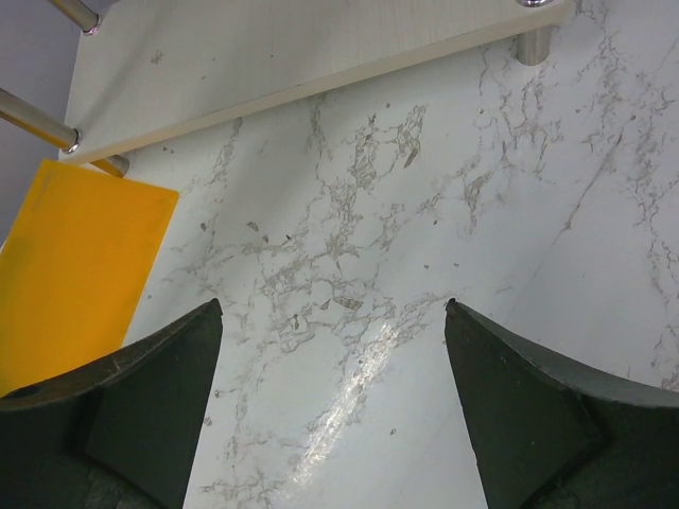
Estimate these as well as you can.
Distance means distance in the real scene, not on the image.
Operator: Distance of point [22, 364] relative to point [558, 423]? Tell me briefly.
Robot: distance from point [558, 423] to point [22, 364] is roughly 56.4 centimeters
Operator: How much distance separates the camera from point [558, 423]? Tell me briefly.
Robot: The camera is separated from point [558, 423] by 7.4 centimeters.
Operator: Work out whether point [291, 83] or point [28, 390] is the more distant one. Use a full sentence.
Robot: Comparing point [291, 83] with point [28, 390], the object at greater depth is point [291, 83].
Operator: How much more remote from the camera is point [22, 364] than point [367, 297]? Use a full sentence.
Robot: Point [22, 364] is more remote from the camera than point [367, 297] by 12.1 centimeters.
